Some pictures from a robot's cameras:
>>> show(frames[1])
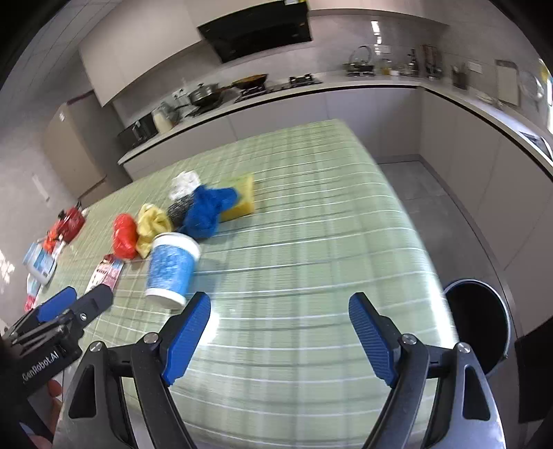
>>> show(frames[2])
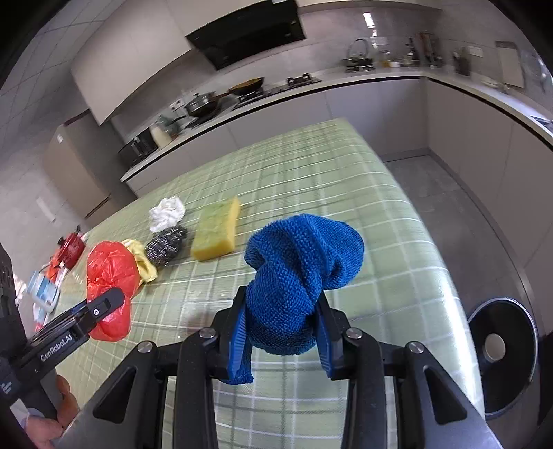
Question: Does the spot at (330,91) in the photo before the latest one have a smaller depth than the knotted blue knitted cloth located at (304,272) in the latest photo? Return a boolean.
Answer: false

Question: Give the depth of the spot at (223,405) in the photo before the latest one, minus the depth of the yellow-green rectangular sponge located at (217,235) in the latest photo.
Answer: -10.8 centimetres

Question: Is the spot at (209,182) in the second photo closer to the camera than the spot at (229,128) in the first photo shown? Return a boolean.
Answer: true

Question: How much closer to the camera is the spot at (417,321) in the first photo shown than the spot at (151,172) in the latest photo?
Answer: 156.6 centimetres

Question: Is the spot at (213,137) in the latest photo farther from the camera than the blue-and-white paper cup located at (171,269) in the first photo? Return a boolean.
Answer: true

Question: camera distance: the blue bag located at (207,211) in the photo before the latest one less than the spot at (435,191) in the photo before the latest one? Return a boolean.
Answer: true

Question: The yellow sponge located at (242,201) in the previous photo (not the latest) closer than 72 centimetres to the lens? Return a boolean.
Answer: true

